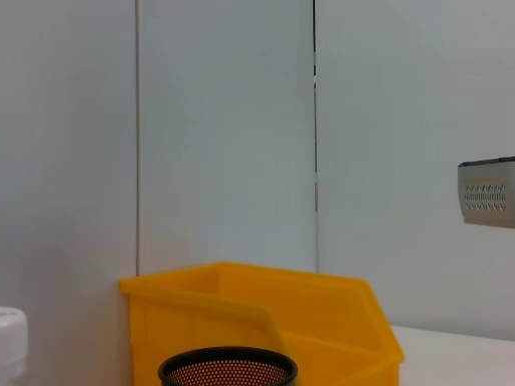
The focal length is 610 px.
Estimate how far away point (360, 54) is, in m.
0.911
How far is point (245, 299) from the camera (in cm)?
63.3
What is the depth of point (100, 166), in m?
0.554
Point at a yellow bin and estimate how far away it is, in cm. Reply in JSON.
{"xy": [321, 320], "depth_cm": 57.6}
